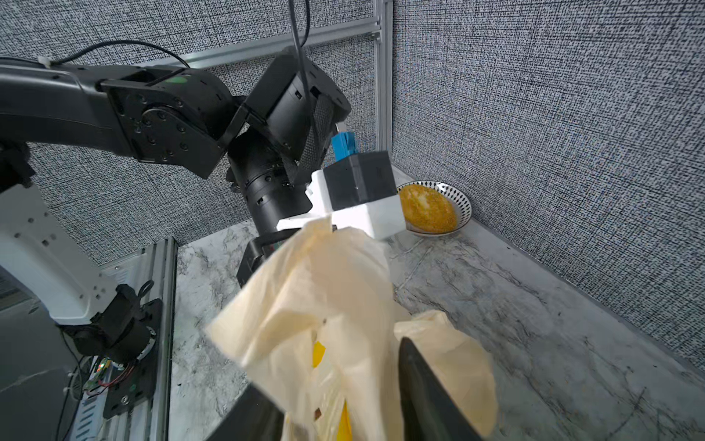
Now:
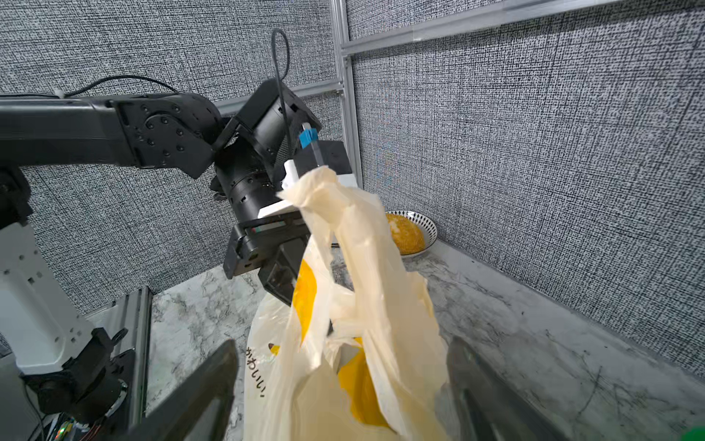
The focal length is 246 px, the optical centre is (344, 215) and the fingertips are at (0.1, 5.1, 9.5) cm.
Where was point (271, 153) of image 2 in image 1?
[289, 147]
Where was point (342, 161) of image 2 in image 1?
[387, 179]
